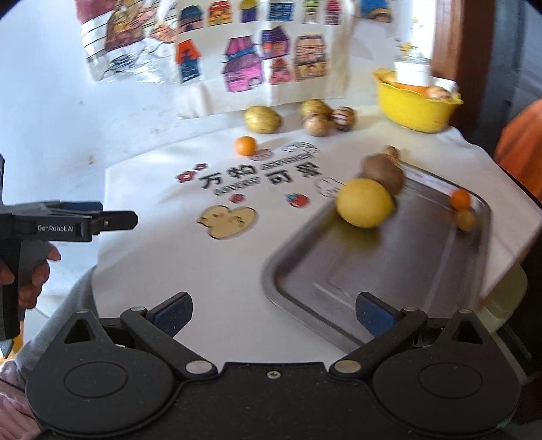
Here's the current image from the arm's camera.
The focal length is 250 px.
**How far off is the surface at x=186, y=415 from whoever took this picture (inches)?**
1.5 in from the camera.

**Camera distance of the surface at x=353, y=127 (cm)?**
Approximately 46.4 cm.

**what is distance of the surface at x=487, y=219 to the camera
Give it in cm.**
Around 24.7 cm.

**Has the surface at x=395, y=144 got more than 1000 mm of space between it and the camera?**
No

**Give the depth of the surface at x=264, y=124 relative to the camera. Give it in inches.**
Somewhere near 16.5 in.

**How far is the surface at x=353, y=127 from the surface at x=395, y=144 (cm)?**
Close to 9.5 cm.

